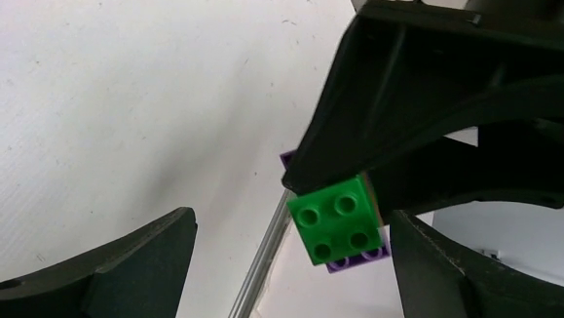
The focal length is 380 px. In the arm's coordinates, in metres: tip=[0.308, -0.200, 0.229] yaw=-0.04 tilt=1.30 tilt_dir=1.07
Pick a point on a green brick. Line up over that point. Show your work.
Green brick: pixel (336, 219)
Going straight down, the gripper lands at: (37, 223)
Error right in the image ≈ 0.017 m
Error up in the image ≈ -0.001 m
Image right, in the arm's axes = (cos(yaw), sin(yaw)) = (cos(-0.04), sin(-0.04)) = (0.999, -0.040)
Image up, in the arm's axes = (-sin(yaw), cos(yaw)) = (0.040, 0.999)
Move = error right × image right + error up × image up = 0.017 × (0.999, -0.040) + (-0.001) × (0.040, 0.999) = (0.017, -0.002) m
Goal = tip + move = (0.308, -0.200) + (0.017, -0.002) = (0.325, -0.202) m
Length of the move = √(0.017² + (-0.002)²) = 0.017 m
Lined up before the move (within 0.02 m)? 0.017 < 0.02, so yes
